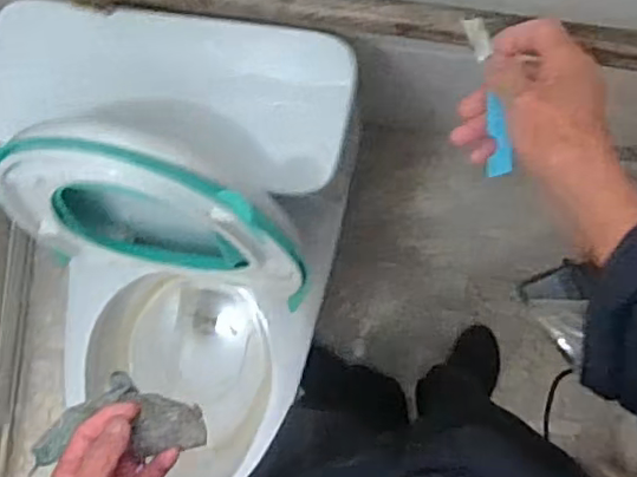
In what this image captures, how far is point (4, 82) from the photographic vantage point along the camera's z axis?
72.4cm

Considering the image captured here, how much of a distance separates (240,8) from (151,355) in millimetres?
728

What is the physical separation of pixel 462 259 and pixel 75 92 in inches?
32.19

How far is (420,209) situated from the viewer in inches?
52.80

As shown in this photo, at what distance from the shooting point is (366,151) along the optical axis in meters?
1.341

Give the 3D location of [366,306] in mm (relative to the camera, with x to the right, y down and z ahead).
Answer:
(93, 133, 1361)

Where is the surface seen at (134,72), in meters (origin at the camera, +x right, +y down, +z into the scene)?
(-0.203, -0.182, 0.756)

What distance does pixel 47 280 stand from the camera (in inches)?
53.96

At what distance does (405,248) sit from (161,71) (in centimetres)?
71.6

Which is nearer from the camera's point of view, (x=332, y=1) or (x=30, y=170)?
(x=332, y=1)

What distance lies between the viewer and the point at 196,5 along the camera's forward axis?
0.531 m

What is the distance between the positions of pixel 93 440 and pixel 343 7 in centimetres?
36.2

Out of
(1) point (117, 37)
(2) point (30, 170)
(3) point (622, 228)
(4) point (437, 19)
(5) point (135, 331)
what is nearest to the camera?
(3) point (622, 228)

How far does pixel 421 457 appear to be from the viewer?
1.598ft

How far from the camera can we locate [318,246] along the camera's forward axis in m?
0.989

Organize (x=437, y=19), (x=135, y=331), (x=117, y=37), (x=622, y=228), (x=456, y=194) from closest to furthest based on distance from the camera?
(x=622, y=228) → (x=437, y=19) → (x=117, y=37) → (x=135, y=331) → (x=456, y=194)

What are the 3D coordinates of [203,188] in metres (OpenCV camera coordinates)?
(-0.101, -0.044, 0.608)

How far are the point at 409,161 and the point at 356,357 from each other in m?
0.388

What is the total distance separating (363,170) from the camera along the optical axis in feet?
4.414

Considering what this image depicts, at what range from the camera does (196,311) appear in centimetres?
113.4

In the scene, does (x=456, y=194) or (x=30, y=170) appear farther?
(x=456, y=194)

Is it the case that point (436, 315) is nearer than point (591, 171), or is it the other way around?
point (591, 171)

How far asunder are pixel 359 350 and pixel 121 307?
1.575ft
